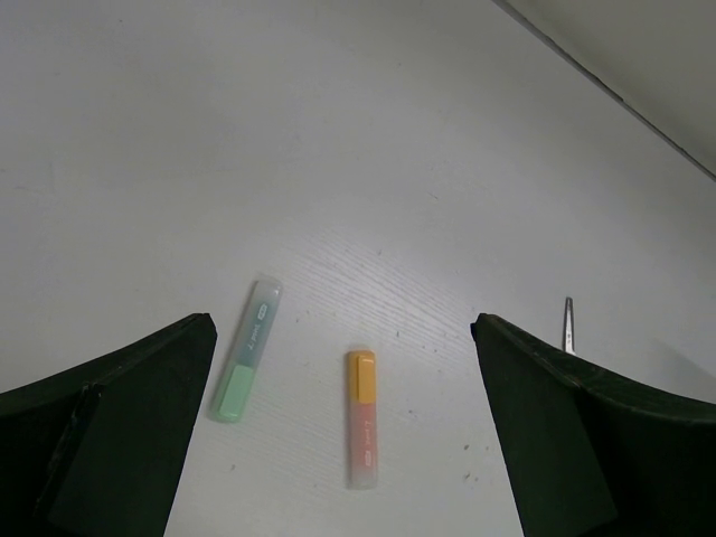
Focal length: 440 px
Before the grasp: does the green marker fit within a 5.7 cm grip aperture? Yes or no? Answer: yes
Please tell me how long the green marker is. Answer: 11.9 cm
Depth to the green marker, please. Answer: 34.6 cm
